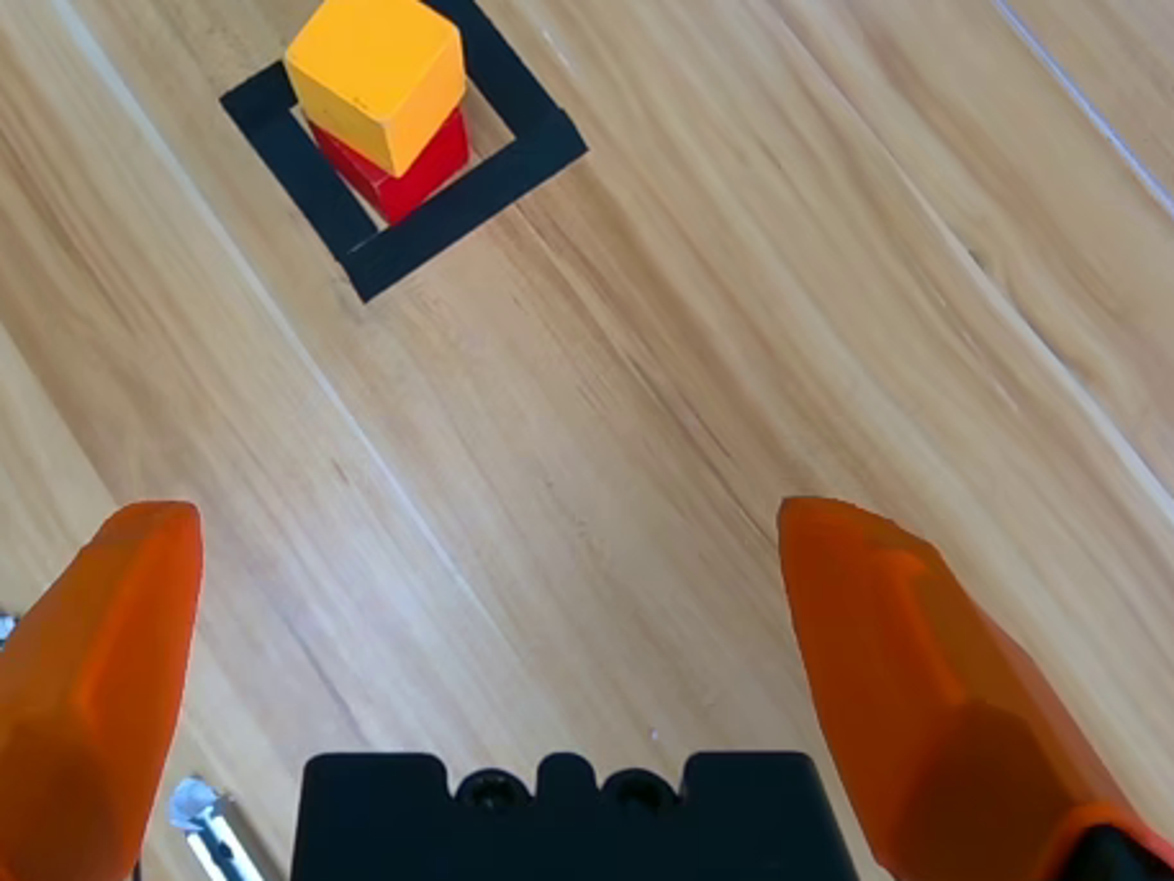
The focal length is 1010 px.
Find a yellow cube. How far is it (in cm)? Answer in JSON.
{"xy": [376, 65], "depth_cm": 30.2}
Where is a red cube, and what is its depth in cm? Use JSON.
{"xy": [391, 193], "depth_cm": 35.7}
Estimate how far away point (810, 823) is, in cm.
7.8
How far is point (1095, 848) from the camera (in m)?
0.09
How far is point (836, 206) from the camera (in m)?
0.37
